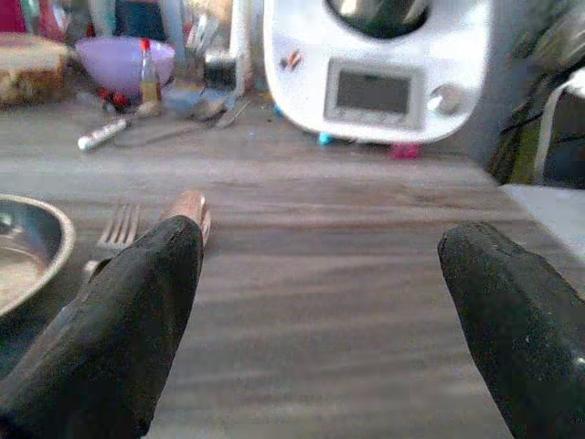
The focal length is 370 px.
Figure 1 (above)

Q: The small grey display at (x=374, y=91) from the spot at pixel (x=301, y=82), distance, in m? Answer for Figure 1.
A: Approximately 0.091 meters
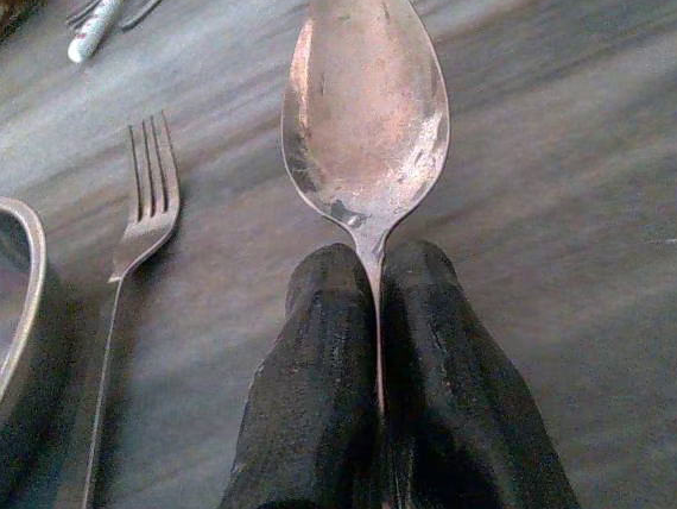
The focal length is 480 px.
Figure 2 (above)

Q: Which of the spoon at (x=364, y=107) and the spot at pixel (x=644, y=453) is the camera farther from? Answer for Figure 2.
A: The spoon at (x=364, y=107)
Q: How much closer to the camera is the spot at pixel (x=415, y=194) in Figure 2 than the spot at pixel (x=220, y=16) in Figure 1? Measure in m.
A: 0.490 meters
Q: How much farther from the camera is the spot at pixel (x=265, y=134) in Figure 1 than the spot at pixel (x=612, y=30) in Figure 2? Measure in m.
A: 0.349 meters
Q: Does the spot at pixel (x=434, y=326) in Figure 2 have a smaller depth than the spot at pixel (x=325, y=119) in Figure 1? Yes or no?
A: Yes
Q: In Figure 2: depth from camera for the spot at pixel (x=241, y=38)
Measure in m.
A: Approximately 0.210 meters
